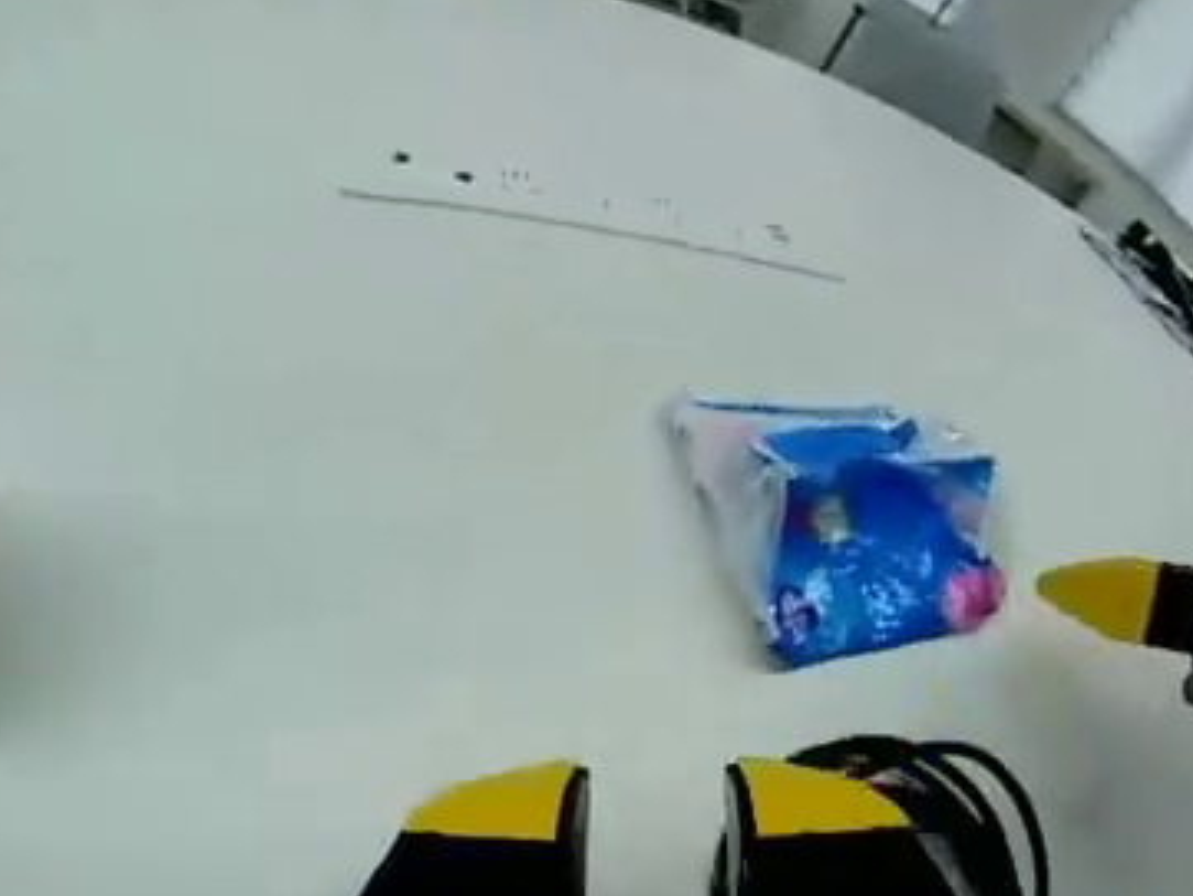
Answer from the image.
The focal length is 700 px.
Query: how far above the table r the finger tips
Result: 5.4 centimetres
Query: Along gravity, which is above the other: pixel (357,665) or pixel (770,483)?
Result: pixel (770,483)
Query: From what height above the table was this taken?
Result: 17.0 centimetres
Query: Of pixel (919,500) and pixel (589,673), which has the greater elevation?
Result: pixel (919,500)
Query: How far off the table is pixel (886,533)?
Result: 1.6 centimetres
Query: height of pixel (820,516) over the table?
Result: 1.9 centimetres
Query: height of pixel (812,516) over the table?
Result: 2.0 centimetres
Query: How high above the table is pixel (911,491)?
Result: 2.3 centimetres
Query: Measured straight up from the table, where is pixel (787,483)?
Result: 3.0 centimetres
